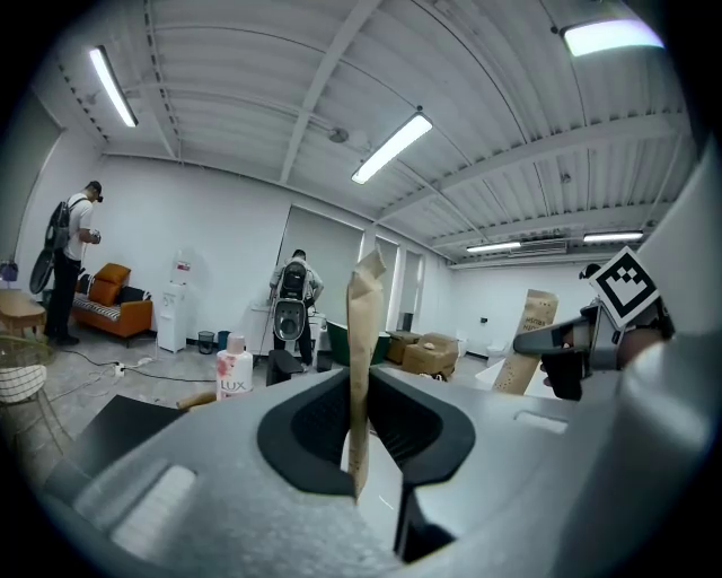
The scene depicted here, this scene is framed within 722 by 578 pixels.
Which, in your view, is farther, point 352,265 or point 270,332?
point 352,265

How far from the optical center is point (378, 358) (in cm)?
294.4

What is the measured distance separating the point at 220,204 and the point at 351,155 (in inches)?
84.57

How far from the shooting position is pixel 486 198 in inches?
86.97

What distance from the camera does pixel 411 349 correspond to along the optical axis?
2.694 m

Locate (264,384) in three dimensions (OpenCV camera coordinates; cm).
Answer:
(-105.2, 106.4, 156.9)

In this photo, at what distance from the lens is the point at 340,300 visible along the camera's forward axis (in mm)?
3342

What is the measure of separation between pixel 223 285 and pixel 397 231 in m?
3.538

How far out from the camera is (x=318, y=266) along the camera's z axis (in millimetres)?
3111

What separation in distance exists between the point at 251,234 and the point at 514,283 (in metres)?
5.992

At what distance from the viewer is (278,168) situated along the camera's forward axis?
231.2 cm

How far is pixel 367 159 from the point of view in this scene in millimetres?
1635

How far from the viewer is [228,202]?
2154 mm

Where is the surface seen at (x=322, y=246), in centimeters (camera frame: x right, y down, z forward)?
(-73.9, -77.3, 315.0)

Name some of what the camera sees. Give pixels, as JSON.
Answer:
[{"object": "paper packet", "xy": [363, 339]}]

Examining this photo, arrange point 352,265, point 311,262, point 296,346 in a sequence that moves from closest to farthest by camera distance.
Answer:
1. point 296,346
2. point 311,262
3. point 352,265

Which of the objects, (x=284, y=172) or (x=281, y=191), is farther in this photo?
(x=281, y=191)

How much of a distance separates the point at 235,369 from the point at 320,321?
7.298ft
